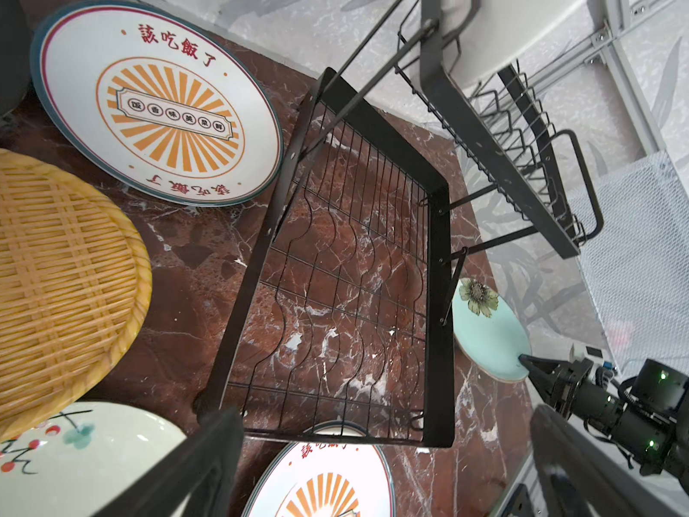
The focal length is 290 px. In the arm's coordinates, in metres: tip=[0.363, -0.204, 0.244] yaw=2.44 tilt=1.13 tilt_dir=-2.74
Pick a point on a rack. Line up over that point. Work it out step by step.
Rack: pixel (337, 345)
Where the gripper would land: (191, 420)
Gap right in the image: about 0.140 m
Gap up in the image: about 0.076 m
Image right, in the arm's axes = (cos(yaw), sin(yaw)) = (cos(2.44), sin(2.44)) = (-0.764, 0.645)
Image up, in the arm's axes = (-sin(yaw), cos(yaw)) = (-0.645, -0.764)
Move = gap right * image right + gap up * image up = 0.140 * (-0.764, 0.645) + 0.076 * (-0.645, -0.764) = (-0.156, 0.032) m
Goal = tip + move = (0.363, -0.204) + (-0.156, 0.032) = (0.207, -0.172) m
Distance to move = sqrt((-0.156)^2 + 0.032^2) = 0.159 m
Lined up to begin with (within 0.02 m)? 0.159 >= 0.02, so no
